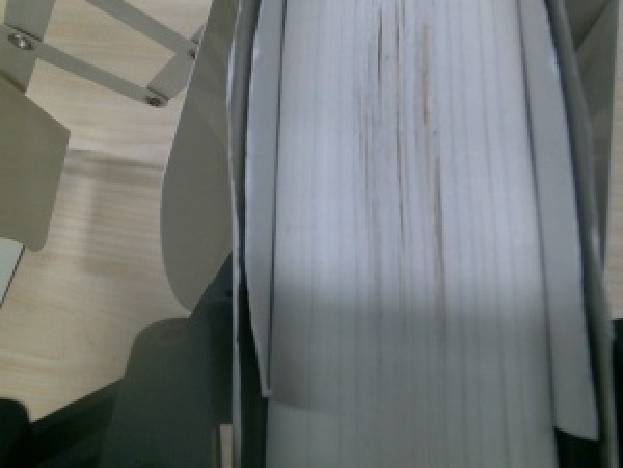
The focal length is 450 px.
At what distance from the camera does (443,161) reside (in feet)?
0.226

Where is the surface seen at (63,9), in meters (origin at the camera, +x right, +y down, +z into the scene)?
(-0.172, -0.157, 0.322)

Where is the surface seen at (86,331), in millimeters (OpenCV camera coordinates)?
(-130, 56, 269)

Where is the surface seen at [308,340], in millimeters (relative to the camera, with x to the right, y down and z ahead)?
(0, 16, 69)

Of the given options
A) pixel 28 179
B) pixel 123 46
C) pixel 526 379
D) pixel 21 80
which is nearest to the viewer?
pixel 526 379

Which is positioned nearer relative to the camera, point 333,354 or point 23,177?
point 333,354

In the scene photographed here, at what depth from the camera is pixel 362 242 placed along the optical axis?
0.069 metres

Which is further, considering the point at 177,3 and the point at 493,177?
the point at 177,3

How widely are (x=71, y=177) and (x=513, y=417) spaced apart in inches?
11.77

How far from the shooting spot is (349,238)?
0.069 metres

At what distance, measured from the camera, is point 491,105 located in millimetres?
69

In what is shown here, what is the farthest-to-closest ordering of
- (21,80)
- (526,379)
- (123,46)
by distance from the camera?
1. (123,46)
2. (21,80)
3. (526,379)

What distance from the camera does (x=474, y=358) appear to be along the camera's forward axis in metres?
0.064

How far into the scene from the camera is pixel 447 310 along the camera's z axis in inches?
2.58

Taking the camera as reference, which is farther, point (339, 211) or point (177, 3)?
point (177, 3)

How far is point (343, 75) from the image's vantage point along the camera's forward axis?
73 mm

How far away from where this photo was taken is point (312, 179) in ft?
0.234

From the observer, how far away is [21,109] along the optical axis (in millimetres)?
240

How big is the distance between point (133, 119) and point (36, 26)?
0.376 feet

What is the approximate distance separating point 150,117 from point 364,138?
0.260 meters

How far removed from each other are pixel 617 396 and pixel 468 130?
45 mm

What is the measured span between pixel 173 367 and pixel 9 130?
222 mm

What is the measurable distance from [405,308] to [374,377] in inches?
0.43
